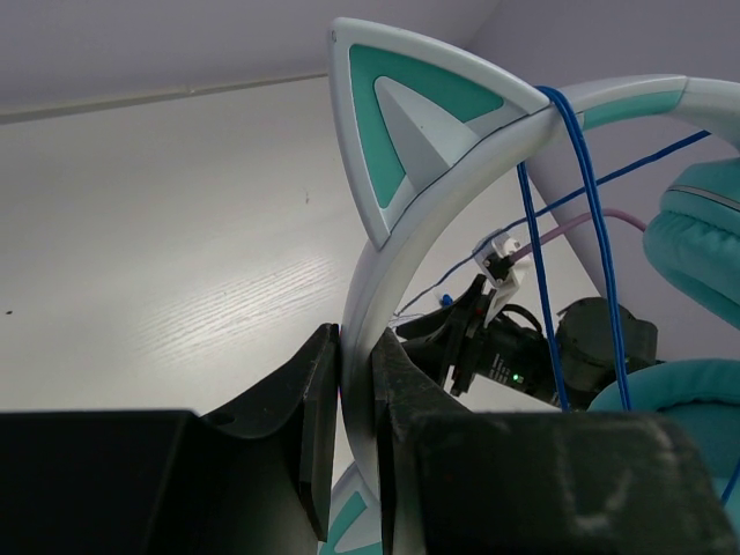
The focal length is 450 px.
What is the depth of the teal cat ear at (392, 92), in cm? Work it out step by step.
Physical span ≈ 4.1 cm
Edge pixels: (333, 23), (454, 165)
Apparent span = √((454 − 333)² + (165 − 23)²) = 187 px
Depth = focal length × physical span ÷ apparent span = 450 × 4.1 ÷ 187 = 9.9 cm
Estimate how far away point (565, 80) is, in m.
0.76
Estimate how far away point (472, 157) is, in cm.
10.7
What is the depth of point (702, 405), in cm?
17.4
